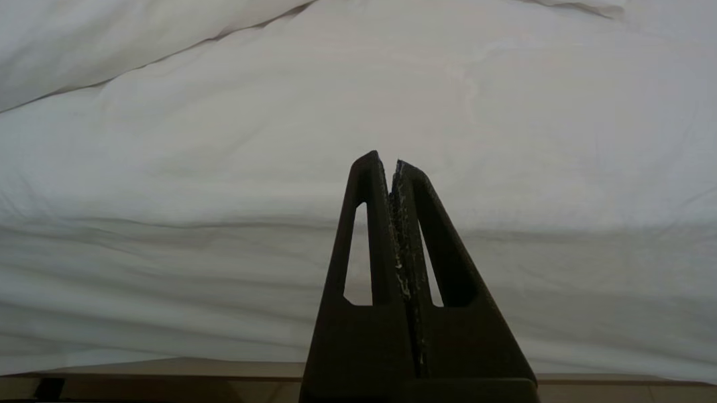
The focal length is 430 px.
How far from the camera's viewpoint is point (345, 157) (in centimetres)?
28.6

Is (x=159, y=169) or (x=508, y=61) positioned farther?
(x=508, y=61)

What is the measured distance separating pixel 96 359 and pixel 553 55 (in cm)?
50.8

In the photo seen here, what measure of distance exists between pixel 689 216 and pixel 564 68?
0.445 ft

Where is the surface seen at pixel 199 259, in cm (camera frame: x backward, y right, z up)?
(-31.5, -11.5, -4.2)

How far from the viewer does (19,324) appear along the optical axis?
39.0 centimetres

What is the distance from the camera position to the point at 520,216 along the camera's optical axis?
0.282 m

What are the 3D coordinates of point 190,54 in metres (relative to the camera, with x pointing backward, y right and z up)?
(-0.323, -0.126, 0.110)

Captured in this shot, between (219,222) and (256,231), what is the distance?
0.081ft

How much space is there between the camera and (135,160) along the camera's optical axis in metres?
0.288

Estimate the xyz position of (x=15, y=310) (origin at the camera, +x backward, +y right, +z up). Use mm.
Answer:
(-374, -295, -93)

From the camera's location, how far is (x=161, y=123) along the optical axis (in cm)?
29.6

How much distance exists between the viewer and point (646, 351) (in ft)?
1.241

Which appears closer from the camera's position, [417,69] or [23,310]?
[417,69]

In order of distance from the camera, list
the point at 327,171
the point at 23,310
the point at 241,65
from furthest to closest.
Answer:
the point at 23,310, the point at 241,65, the point at 327,171

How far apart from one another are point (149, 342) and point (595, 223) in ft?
1.286

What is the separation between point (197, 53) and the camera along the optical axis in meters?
0.324

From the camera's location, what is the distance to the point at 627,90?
317 mm

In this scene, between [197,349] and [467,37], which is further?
[197,349]

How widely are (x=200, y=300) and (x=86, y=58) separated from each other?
193 mm

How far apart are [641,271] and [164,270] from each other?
1.123 ft

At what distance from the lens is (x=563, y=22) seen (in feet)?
1.201

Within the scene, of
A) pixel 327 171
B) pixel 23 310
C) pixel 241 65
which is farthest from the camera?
pixel 23 310
